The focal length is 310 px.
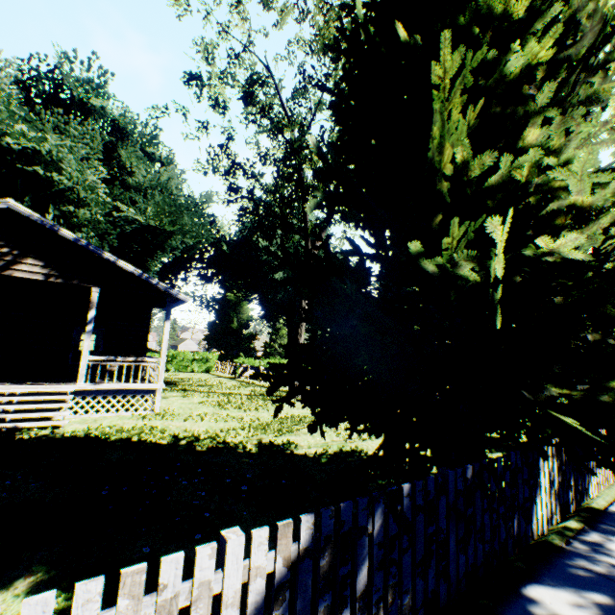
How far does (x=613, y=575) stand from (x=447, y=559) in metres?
2.25

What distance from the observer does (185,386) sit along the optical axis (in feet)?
67.6

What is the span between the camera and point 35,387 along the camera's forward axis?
9719 mm

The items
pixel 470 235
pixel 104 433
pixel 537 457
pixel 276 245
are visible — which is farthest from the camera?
pixel 276 245

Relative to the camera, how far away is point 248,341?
6756cm

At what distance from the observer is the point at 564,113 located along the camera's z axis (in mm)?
4883

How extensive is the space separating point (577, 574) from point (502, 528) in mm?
839

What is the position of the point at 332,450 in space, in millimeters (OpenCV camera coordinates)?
(686, 3843, 8281)

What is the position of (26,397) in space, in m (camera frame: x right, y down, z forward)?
(-8.56, 2.74, 9.37)

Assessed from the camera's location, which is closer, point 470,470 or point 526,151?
point 470,470

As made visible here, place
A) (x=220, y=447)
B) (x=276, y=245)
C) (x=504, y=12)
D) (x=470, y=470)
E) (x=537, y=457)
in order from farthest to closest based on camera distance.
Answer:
(x=276, y=245), (x=220, y=447), (x=537, y=457), (x=504, y=12), (x=470, y=470)

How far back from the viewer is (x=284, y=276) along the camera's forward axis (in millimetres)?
40094

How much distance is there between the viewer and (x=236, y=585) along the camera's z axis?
1945 mm

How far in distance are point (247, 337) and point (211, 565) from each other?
67.9 m

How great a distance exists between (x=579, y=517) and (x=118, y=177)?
37.9 metres

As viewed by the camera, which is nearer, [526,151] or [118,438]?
[526,151]

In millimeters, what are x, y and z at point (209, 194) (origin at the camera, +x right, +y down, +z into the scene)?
(-17118, -19817, 53969)

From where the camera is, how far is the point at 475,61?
3131mm

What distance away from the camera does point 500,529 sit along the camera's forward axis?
387 centimetres

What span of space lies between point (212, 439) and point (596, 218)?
360 inches

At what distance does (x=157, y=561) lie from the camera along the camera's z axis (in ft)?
11.8

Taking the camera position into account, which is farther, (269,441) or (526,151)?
(269,441)

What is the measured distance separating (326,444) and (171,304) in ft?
26.6
